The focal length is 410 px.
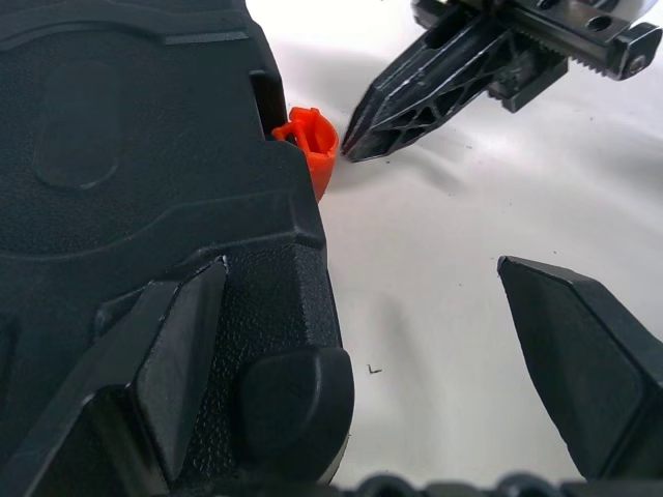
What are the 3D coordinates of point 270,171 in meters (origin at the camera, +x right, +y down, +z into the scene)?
(-0.017, -0.024, 0.122)

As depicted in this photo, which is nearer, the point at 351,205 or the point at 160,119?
the point at 160,119

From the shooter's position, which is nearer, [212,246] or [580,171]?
[212,246]

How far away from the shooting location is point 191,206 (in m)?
0.112

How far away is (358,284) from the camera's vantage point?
172 mm

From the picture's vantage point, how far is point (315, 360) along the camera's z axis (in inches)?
3.64

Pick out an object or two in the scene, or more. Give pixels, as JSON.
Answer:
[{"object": "latch", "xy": [310, 144]}]

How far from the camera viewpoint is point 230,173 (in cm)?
12.0

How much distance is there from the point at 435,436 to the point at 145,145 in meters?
0.137

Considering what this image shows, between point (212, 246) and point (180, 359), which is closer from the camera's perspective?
point (180, 359)

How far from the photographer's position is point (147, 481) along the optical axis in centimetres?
6.5

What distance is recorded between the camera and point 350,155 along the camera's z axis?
17.7 centimetres

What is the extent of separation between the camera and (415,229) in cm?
18.9

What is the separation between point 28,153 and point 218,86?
0.063 meters

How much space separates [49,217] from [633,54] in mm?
174

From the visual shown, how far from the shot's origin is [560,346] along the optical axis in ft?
0.258

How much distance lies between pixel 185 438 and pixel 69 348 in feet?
0.135

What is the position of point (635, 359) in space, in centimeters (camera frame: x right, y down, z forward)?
(4.7, 1.7, 6.1)
